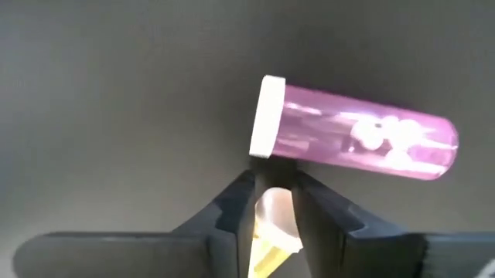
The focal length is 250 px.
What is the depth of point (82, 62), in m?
0.099
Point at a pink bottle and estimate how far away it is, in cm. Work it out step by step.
Location: (320, 127)
Edges: (256, 114), (455, 151)
Size in the image = √((455 - 256)² + (151 - 114)²) = 202 px
Real size ≈ 6.6 cm
Depth = focal length × real size / size in the image = 250 × 6.6 / 202 = 8.2 cm
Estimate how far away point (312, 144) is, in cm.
8.2
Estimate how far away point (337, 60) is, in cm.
8.8
